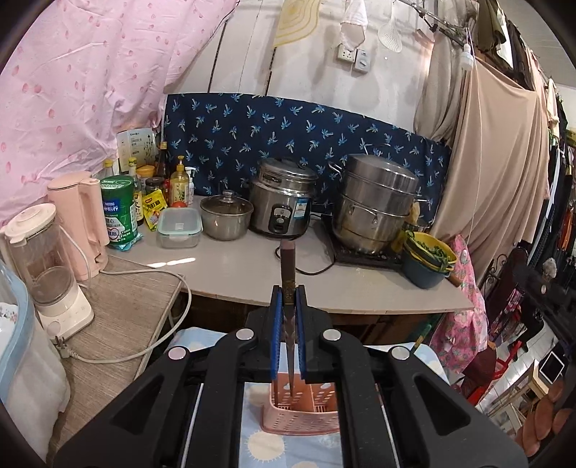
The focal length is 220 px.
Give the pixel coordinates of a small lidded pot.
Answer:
(226,215)

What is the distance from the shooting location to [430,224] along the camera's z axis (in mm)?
974

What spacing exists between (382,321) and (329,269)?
0.362 metres

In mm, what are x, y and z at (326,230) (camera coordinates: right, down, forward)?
(151, -12, 888)

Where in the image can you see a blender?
(47, 266)

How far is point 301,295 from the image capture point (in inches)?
4.21

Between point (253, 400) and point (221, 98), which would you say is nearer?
point (253, 400)

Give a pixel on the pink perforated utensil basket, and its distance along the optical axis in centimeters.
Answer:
[306, 414], 20.8 centimeters

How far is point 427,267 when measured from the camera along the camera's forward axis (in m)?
0.650

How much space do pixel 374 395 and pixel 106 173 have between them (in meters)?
0.863

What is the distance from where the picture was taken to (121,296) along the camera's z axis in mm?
378

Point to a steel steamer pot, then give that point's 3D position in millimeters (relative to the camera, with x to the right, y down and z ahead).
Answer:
(378, 202), at (285, -99, 660)

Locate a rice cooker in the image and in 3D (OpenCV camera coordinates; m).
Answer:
[283, 202], at (-0.019, -0.105, 0.740)

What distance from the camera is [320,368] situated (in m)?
0.064

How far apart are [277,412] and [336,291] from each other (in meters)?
0.436

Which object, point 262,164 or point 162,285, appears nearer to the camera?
point 162,285

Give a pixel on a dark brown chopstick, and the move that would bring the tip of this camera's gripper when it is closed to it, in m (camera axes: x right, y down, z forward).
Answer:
[288,274], offset (0.000, -0.015, -0.024)

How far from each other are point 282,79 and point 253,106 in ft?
0.738

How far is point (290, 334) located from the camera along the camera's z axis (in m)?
0.112

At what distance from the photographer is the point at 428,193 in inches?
36.59

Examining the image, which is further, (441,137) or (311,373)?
(441,137)

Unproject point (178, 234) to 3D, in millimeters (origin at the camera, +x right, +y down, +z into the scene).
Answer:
(-325, 3, 597)

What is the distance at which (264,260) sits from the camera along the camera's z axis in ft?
2.253
